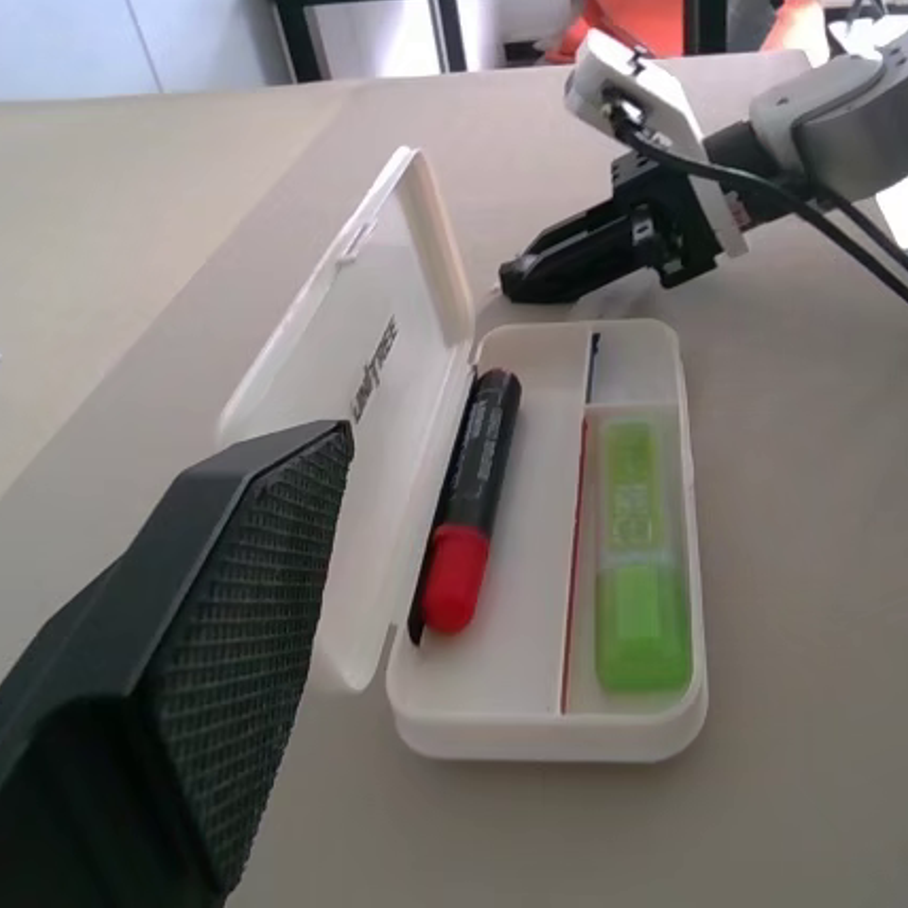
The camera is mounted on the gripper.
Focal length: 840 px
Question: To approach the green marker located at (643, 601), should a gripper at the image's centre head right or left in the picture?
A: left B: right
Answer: B

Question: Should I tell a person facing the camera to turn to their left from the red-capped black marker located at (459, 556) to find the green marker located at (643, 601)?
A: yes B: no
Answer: A

